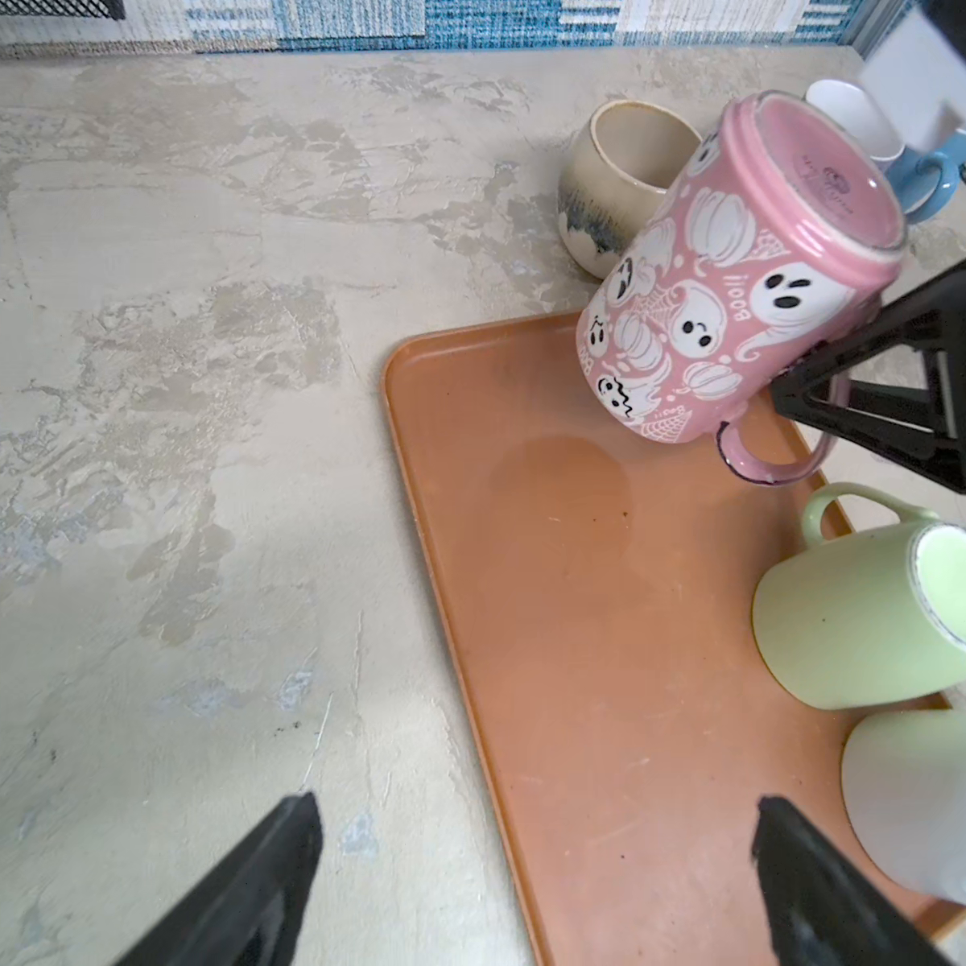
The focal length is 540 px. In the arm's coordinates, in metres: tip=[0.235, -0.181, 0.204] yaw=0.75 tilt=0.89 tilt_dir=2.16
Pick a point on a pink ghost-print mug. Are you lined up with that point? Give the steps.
Pink ghost-print mug: pixel (757, 266)
Spot straight below the gripper: (457, 739)
Error right in the image ≈ 0.086 m
Error up in the image ≈ 0.142 m
Image right, in the arm's axes = (cos(yaw), sin(yaw)) = (cos(0.75), sin(0.75)) = (0.732, 0.682)
Image up, in the arm's axes = (-sin(yaw), cos(yaw)) = (-0.682, 0.732)
Move = error right * image right + error up * image up = 0.086 * (0.732, 0.682) + 0.142 * (-0.682, 0.732) = (-0.034, 0.163) m
Target = tip + move = (0.235, -0.181) + (-0.034, 0.163) = (0.201, -0.018) m
Length of the move = sqrt((-0.034)^2 + 0.163^2) = 0.167 m
Lined up (within 0.02 m)? 0.167 >= 0.02, so no
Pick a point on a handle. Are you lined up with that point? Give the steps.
Handle: pixel (833, 491)
Spot straight below the gripper: (457, 739)
Error right in the image ≈ 0.221 m
Error up in the image ≈ 0.125 m
Image right, in the arm's axes = (cos(yaw), sin(yaw)) = (cos(0.75), sin(0.75)) = (0.732, 0.682)
Image up, in the arm's axes = (-sin(yaw), cos(yaw)) = (-0.682, 0.732)
Move = error right * image right + error up * image up = 0.221 * (0.732, 0.682) + 0.125 * (-0.682, 0.732) = (0.077, 0.242) m
Target = tip + move = (0.235, -0.181) + (0.077, 0.242) = (0.312, 0.061) m
Length of the move = sqrt(0.077^2 + 0.242^2) = 0.254 m
Lined up (within 0.02 m)? 0.254 >= 0.02, so no
